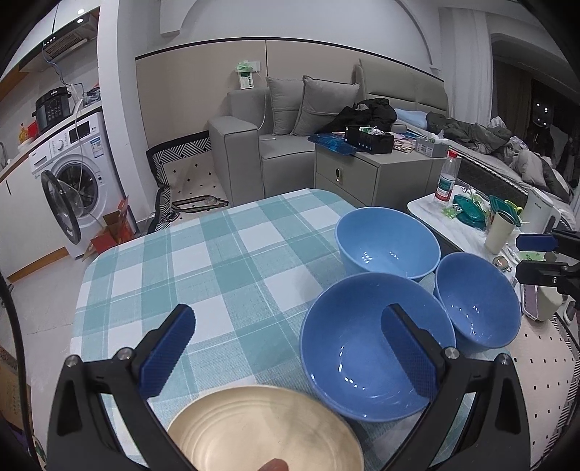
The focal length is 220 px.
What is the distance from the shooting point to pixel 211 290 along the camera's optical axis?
1.143 feet

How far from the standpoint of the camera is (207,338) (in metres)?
0.28

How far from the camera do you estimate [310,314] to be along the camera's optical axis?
0.711ft

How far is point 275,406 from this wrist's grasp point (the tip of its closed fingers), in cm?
16.5

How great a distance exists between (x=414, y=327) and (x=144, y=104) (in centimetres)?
191.2

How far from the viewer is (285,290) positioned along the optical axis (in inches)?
13.72

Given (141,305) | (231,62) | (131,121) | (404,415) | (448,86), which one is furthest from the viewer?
(448,86)

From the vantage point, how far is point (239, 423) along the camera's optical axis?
18.2 cm

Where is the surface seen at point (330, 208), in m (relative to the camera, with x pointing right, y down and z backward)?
(0.102, -0.080, -0.535)

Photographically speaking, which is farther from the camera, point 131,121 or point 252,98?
point 252,98

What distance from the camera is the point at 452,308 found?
10.71 inches

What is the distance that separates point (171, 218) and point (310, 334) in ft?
4.59

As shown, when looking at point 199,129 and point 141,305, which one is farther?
point 199,129

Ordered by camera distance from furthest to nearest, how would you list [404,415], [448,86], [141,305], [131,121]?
1. [448,86]
2. [131,121]
3. [141,305]
4. [404,415]

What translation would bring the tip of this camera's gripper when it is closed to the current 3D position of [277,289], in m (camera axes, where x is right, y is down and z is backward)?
(-0.018, 0.043, -0.219)

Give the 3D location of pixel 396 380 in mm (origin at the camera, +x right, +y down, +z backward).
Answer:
(128, 166, -204)

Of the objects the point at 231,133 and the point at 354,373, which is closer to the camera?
the point at 354,373

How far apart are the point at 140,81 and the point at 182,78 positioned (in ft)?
1.10

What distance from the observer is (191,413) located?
0.17 metres

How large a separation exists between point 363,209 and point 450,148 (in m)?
1.50

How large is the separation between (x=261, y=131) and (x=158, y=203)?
936 mm

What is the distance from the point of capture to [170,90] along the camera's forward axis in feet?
3.98

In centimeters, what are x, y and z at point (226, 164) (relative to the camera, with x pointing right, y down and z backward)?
(-32.9, -40.4, -109.9)

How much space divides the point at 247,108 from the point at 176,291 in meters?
1.55

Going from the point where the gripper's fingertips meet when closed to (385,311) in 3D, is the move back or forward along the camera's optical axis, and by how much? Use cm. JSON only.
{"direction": "back", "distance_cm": 2.5}

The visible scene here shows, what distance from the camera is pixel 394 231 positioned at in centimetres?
36.2

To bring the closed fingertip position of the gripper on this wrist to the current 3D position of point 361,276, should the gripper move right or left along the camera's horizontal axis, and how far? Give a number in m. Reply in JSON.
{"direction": "right", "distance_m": 0.084}
